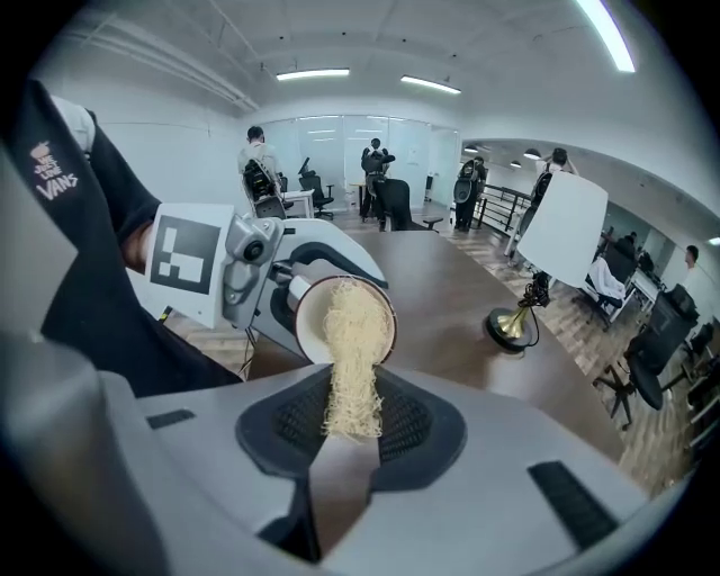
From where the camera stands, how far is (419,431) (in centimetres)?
6.3

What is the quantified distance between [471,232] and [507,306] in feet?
11.389

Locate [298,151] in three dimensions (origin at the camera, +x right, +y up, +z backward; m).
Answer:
(-1.448, 3.240, -3.426)

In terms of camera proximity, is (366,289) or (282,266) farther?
(282,266)

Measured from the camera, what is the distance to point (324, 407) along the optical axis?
0.318ft

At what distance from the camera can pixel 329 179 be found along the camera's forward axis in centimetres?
384.4

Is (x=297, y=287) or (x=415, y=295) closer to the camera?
(x=297, y=287)

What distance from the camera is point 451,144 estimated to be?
348.5cm

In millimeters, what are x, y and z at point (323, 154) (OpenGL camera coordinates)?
(-840, 3154, -3539)

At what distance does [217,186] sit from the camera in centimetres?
227.6

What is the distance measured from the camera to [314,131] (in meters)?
3.214

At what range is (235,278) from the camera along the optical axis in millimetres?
120

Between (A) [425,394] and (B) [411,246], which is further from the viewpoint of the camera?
(B) [411,246]

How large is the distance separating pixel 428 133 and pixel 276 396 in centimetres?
554.9

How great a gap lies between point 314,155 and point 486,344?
4.776 m

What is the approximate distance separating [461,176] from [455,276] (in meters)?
3.190

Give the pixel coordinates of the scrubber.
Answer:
(354, 370)

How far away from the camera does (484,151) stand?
3.136 metres
